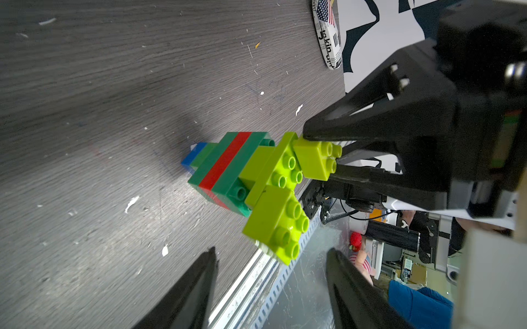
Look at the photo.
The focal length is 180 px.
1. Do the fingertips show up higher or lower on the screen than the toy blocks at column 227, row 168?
Lower.
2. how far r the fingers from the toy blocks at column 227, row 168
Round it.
8 centimetres.
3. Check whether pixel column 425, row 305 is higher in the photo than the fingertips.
No.
